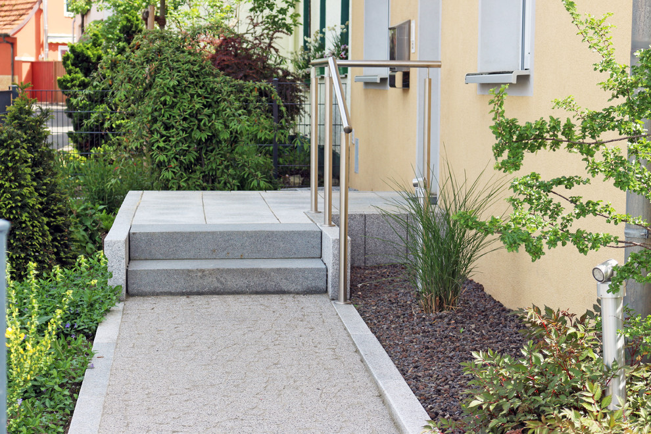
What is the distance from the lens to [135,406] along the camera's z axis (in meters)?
3.26

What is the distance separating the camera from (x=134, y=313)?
4.58 m

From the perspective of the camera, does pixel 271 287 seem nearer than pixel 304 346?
No

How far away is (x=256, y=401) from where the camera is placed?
3.34 meters

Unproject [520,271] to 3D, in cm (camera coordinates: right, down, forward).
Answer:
(114, 32, 462)

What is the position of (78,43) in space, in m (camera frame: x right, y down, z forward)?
(-4.60, -3.23, 14.73)

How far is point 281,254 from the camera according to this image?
5.37m

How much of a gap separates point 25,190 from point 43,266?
49cm

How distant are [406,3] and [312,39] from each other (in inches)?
209

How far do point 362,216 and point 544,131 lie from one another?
330 cm

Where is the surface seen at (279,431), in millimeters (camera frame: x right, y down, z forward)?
(-176, 826, 3053)

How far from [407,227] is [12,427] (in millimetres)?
2674

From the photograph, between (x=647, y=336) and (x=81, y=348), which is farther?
(x=81, y=348)

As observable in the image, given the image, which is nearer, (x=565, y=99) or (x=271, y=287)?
(x=565, y=99)

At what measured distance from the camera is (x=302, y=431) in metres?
3.05

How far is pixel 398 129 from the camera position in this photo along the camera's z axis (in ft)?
24.5

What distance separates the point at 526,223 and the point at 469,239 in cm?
211

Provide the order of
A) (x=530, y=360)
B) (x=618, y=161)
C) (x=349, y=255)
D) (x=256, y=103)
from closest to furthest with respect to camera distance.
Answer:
(x=618, y=161) → (x=530, y=360) → (x=349, y=255) → (x=256, y=103)

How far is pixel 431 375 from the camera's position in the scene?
357 cm

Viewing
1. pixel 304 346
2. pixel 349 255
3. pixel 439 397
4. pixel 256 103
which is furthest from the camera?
pixel 256 103

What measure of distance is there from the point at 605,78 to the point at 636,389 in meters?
1.65

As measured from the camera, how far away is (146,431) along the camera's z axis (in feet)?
9.93

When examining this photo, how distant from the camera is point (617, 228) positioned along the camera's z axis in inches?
139
